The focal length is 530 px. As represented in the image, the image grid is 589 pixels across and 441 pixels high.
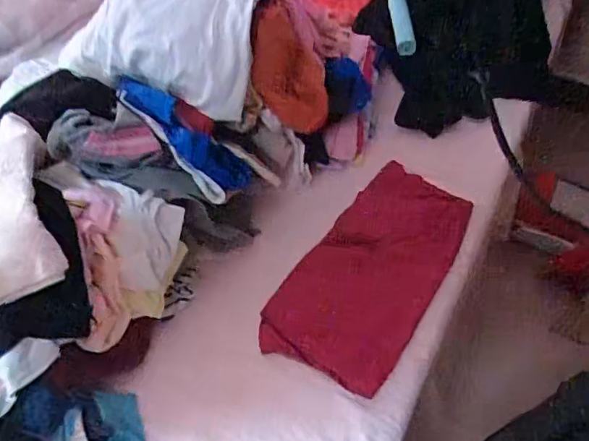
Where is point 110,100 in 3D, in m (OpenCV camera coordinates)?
(-0.278, -0.181, 0.800)

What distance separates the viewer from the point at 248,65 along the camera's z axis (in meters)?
0.788

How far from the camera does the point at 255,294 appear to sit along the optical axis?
83.7 cm

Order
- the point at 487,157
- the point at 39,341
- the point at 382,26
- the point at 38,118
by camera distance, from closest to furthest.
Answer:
the point at 39,341, the point at 38,118, the point at 487,157, the point at 382,26

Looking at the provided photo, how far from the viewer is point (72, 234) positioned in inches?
26.84

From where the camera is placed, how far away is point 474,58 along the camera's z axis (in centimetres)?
104.9

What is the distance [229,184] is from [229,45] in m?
0.201

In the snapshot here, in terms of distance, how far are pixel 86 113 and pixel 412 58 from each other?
0.632 meters

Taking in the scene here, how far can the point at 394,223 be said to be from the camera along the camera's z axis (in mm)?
849

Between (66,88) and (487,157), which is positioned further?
(487,157)

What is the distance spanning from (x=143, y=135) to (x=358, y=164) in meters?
0.386

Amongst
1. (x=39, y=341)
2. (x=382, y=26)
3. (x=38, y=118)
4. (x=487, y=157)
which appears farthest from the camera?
(x=382, y=26)

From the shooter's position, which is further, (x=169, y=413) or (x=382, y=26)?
(x=382, y=26)

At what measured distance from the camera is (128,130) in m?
0.723

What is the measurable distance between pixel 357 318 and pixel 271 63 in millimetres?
413

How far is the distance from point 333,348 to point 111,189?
378mm

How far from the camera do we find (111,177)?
2.410 feet

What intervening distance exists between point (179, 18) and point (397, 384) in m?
0.591

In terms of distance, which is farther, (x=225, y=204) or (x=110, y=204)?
(x=225, y=204)

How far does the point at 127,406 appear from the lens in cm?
68.9

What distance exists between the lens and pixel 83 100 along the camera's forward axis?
785 mm

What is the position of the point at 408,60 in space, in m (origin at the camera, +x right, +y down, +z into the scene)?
(0.224, -0.315, 1.041)

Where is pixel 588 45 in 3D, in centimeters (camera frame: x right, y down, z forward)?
(48.1, -28.7, 86.7)
